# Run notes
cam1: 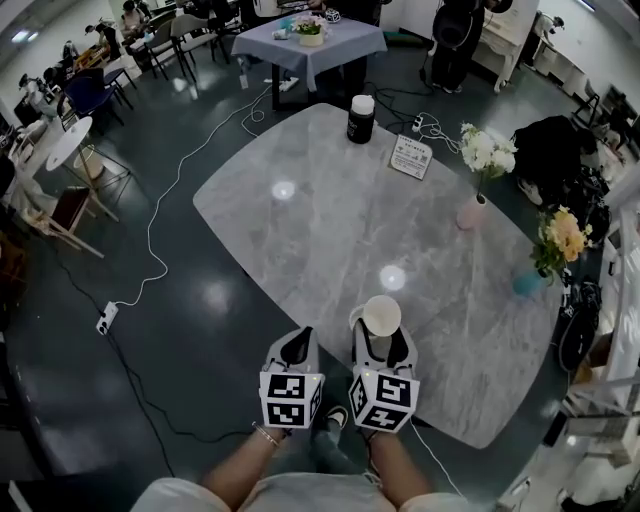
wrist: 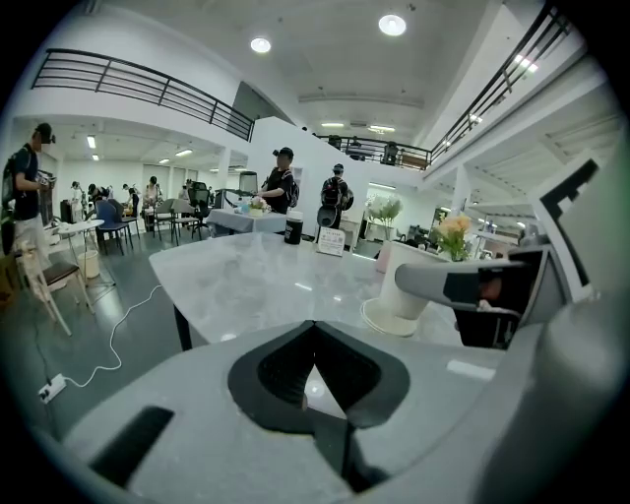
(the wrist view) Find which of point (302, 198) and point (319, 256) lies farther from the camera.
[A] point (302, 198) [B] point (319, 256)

[A]

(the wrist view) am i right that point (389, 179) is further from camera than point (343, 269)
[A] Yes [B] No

[A]

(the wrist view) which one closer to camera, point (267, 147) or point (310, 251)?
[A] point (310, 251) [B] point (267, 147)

[A]

